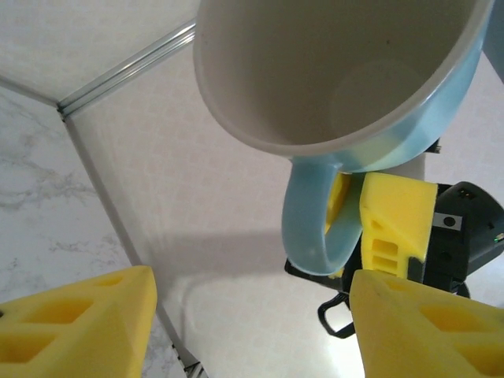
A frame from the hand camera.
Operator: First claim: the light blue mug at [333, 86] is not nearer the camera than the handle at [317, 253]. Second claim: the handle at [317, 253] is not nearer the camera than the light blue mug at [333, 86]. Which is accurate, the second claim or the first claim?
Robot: The first claim
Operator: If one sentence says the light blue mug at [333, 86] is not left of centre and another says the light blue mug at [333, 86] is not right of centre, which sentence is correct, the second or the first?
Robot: The first
